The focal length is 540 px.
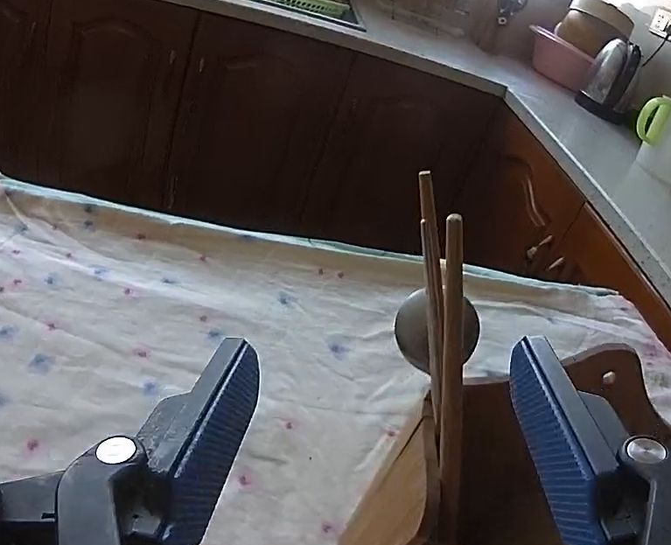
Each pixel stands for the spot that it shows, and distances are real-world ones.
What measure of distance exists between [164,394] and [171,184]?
102.1 centimetres

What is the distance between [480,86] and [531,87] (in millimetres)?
205

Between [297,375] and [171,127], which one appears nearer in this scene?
[297,375]

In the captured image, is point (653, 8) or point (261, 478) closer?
point (261, 478)

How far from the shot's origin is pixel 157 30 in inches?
40.99

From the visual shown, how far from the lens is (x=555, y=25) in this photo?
1.500m

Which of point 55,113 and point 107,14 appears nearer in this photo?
point 107,14

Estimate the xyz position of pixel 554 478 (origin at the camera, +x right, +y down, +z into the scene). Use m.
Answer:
(0.037, 0.037, 0.084)

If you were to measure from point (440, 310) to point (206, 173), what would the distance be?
1153 millimetres

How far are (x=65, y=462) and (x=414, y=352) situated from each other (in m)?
0.215

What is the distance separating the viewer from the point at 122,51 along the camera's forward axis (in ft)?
3.485

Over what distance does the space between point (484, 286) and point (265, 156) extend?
2.702 feet

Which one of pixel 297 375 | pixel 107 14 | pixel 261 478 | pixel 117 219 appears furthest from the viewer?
pixel 107 14

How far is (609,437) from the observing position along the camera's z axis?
0.078m

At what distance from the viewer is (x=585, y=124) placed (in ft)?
3.696

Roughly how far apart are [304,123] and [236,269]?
2.679ft

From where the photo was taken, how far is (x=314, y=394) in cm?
38.1

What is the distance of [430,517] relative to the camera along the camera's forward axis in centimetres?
18.0

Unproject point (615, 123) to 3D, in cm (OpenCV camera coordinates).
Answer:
(75.4, -38.8, 127.7)

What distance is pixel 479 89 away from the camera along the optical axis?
1.155 metres

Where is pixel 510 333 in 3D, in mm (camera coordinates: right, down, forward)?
(168, 62, 503)

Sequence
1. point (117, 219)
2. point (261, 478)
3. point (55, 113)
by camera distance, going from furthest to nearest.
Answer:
point (55, 113), point (117, 219), point (261, 478)

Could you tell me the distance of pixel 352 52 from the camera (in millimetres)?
1101
